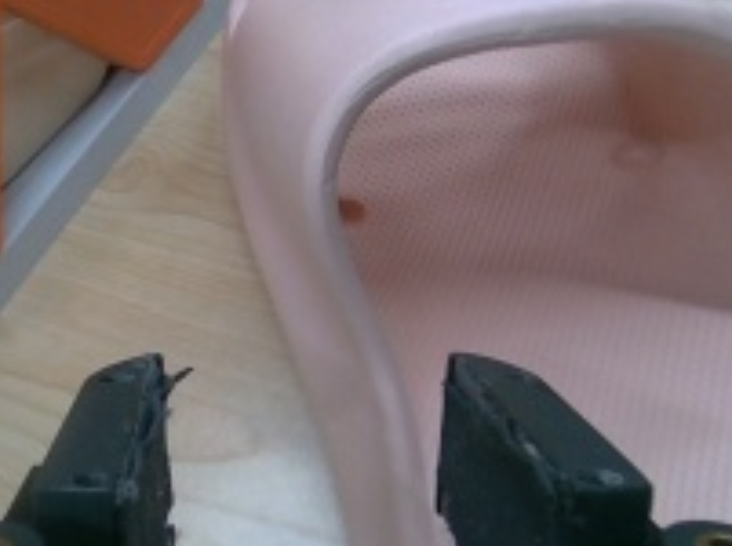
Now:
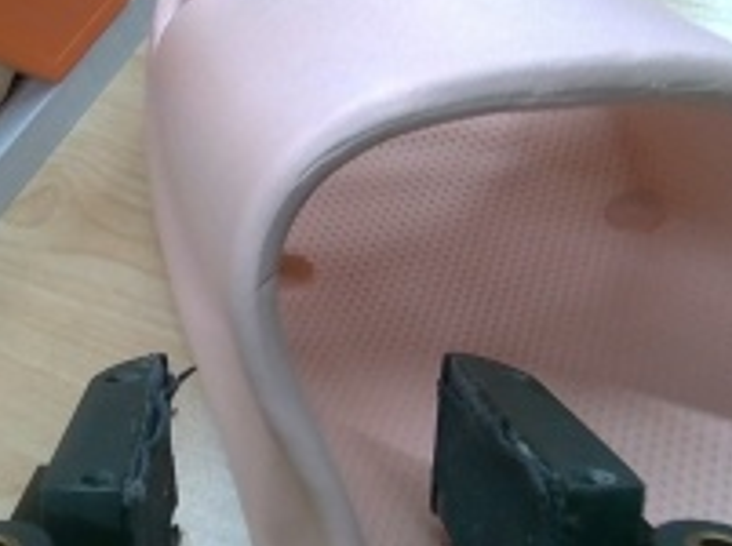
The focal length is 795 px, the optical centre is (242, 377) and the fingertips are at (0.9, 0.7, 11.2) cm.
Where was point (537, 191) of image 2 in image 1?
[553, 141]
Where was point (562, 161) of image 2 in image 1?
[574, 116]
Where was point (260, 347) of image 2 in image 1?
[333, 264]
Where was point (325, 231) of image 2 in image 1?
[374, 179]
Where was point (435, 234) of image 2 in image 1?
[466, 178]
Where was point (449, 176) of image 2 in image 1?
[479, 131]
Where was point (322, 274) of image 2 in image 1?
[372, 213]
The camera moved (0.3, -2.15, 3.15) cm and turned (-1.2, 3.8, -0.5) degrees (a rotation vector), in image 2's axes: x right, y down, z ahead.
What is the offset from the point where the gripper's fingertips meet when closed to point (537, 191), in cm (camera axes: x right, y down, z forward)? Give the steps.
Same point in image 1: (553, 141)
Lens distortion: small
Corrected for the turn = (553, 141) rotated by (1.2, -3.8, 0.5) degrees = (497, 131)
Parallax in y = 131 − 191 = -60 px
Pixels from centre = 131 − 377 = -246 px
Depth = (focal length × move down − pixels from centre × move ahead) ÷ parallax = (795 × (-2.15) − (-246) × 3.15) ÷ (-60) = (-1709.25 − (-774.9)) ÷ (-60) = -934.35 ÷ (-60) = 15.6 cm
Right of the camera = (x − centre x) × depth ÷ focal length = (537 − 242) × 15.6 ÷ 795 = 5.8 cm
Down from the camera = (y − centre y) × depth ÷ focal length = (191 − 377) × 15.6 ÷ 795 = -3.6 cm
From the fingertips = (right, down, depth) − fingertips = (5.8, -3.6, 15.6) − (0.9, 0.7, 11.2) = (4.9, -4.3, 4.4) cm
Between the fingers? no
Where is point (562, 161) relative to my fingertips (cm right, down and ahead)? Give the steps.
Same point in image 1: (574, 116)
Lens distortion: small
Corrected for the turn = (574, 116) rotated by (1.2, -3.8, 0.5) degrees = (518, 107)
Parallax in y = 107 − 161 = -54 px
Pixels from centre = 107 − 377 = -270 px
Depth = (focal length × move down − pixels from centre × move ahead) ÷ parallax = (795 × (-2.15) − (-270) × 3.15) ÷ (-54) = (-1709.25 − (-850.5)) ÷ (-54) = -858.75 ÷ (-54) = 15.9 cm
Right of the camera = (x − centre x) × depth ÷ focal length = (562 − 242) × 15.9 ÷ 795 = 6.4 cm
Down from the camera = (y − centre y) × depth ÷ focal length = (161 − 377) × 15.9 ÷ 795 = -4.3 cm
From the fingertips = (right, down, depth) − fingertips = (6.4, -4.3, 15.9) − (0.9, 0.7, 11.2) = (5.5, -5.0, 4.7) cm
Between the fingers? no
